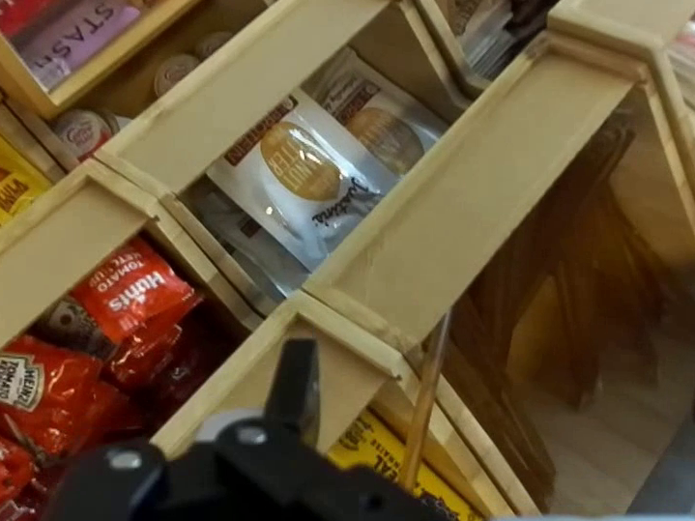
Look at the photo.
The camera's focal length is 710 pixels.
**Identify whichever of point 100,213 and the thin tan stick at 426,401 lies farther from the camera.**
Point 100,213, by depth.

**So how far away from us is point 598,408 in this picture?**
36.2 cm.

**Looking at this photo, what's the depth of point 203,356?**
Roughly 34.3 cm from the viewpoint.

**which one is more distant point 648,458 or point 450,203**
Point 648,458.

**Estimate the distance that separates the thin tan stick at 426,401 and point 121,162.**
About 16.8 cm apart.

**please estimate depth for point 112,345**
The camera is 30.7 cm from point 112,345.

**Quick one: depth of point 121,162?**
Roughly 31.0 cm.

